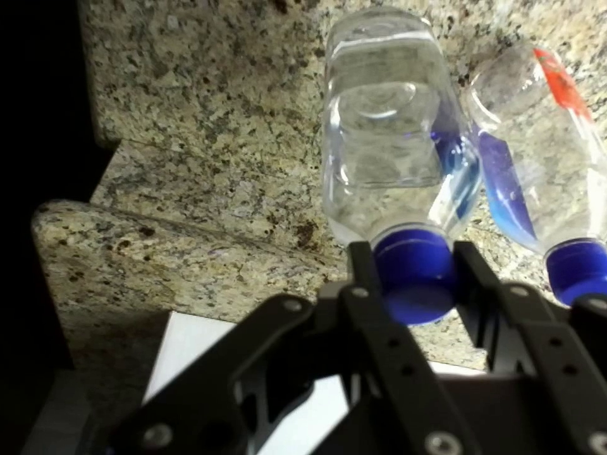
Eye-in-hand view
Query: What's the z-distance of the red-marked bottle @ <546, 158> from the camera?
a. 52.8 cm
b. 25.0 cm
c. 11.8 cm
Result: b.
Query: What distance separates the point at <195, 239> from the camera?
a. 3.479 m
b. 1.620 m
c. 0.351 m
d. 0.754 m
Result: c.
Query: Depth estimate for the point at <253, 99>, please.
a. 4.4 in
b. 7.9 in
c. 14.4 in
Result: c.
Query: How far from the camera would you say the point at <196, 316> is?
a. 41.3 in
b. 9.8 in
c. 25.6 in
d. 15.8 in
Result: d.
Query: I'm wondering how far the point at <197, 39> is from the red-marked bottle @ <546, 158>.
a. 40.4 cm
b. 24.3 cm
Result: b.
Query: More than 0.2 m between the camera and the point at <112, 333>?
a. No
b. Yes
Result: b.
